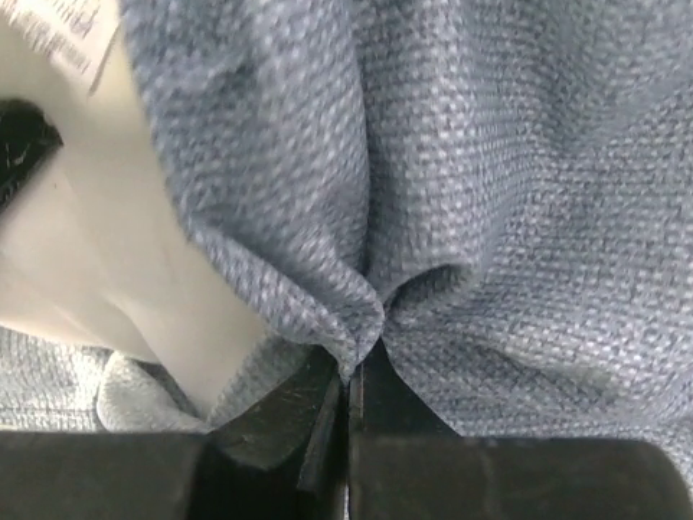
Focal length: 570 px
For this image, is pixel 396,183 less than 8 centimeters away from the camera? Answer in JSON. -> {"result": false}
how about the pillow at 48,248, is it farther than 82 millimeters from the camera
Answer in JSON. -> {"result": true}
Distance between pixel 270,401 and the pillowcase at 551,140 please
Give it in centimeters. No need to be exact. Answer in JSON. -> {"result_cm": 7}
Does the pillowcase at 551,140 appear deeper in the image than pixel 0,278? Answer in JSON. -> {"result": false}
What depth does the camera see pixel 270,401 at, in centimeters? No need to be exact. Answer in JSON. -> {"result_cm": 9}
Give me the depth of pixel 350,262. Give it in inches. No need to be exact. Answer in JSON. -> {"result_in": 4}
